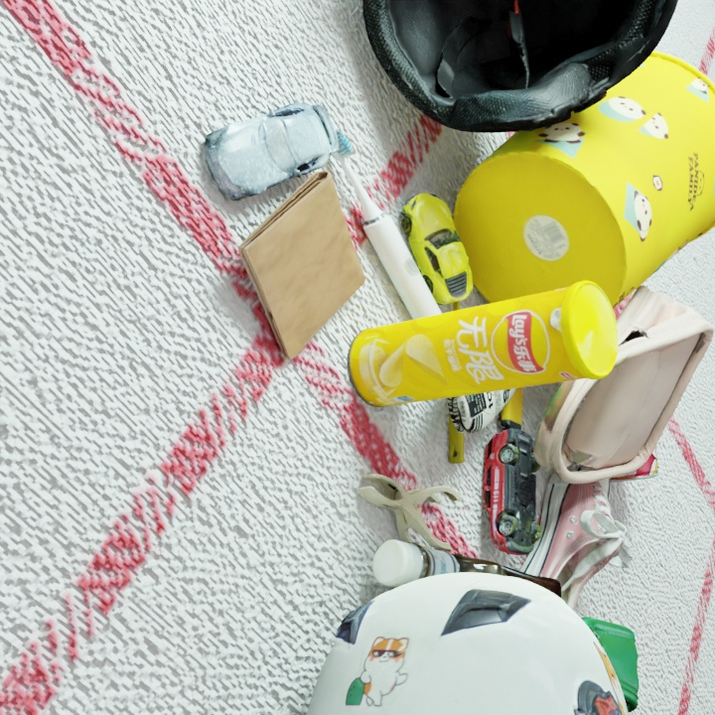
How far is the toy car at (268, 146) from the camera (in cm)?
68.9
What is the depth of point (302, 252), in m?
0.68
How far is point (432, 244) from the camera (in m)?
0.82
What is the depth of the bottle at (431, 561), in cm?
77.0
